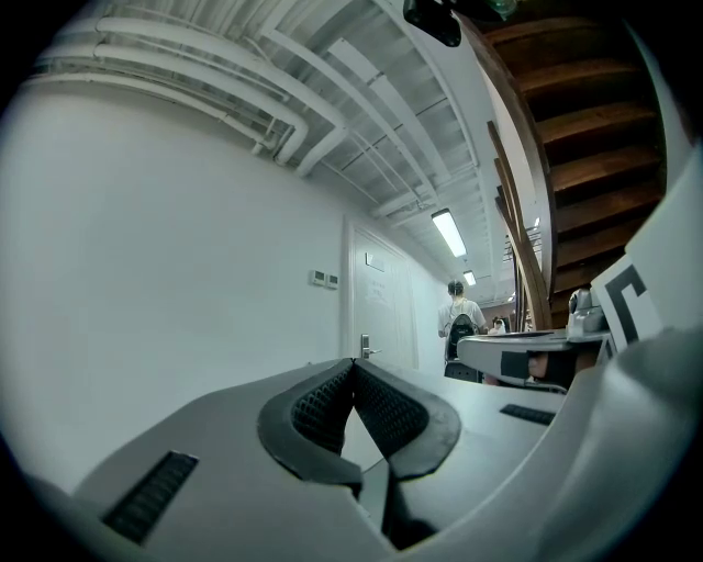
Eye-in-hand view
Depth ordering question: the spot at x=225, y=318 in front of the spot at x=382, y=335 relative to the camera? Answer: Yes
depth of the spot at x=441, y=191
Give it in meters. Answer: 1.42 m
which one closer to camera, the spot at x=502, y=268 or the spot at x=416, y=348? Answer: The spot at x=416, y=348
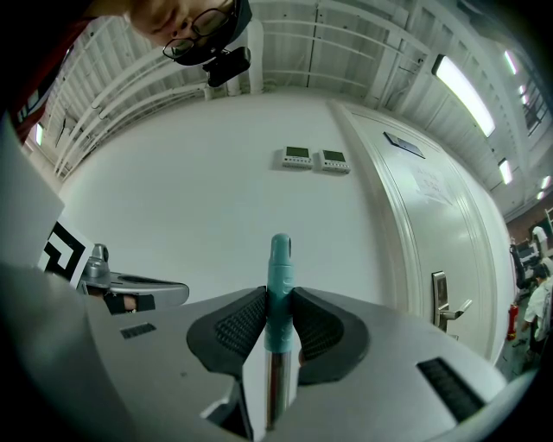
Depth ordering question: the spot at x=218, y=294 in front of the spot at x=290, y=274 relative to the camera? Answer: No
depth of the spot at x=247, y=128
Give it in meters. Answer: 0.44 m
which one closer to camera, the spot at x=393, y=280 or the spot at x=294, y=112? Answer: The spot at x=393, y=280
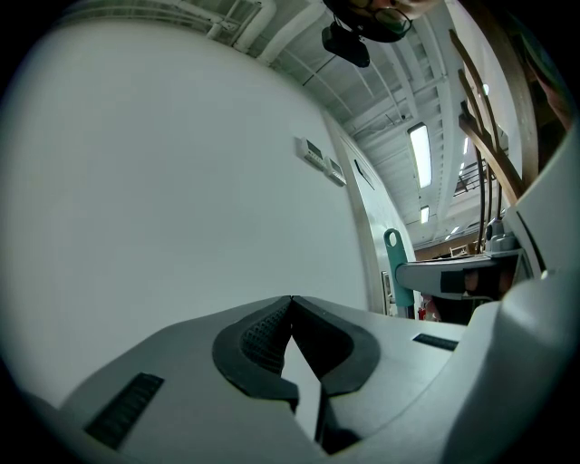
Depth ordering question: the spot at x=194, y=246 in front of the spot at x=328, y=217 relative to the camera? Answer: Yes
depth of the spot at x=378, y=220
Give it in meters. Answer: 0.72 m
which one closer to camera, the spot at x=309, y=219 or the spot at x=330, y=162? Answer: The spot at x=309, y=219
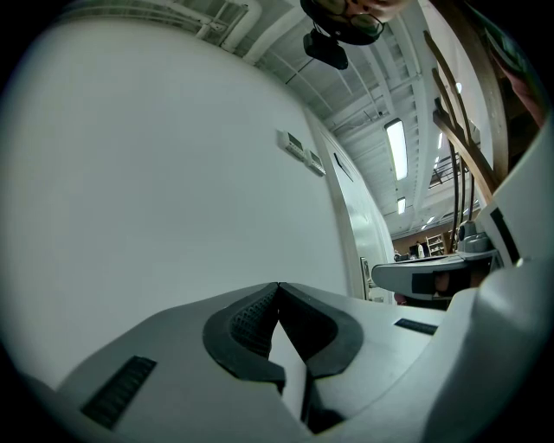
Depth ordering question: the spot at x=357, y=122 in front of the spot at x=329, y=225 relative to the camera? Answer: No
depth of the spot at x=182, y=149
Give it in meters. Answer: 0.15 m
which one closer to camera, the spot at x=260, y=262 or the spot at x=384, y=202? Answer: The spot at x=260, y=262
